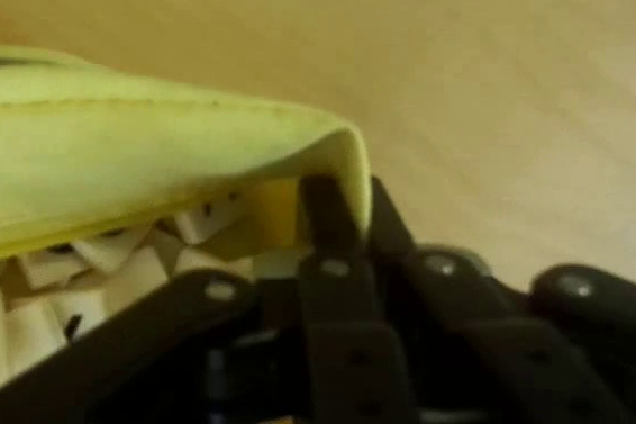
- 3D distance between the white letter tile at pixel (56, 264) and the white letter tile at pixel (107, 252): 1.0 centimeters
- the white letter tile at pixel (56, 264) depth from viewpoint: 16.0 centimeters
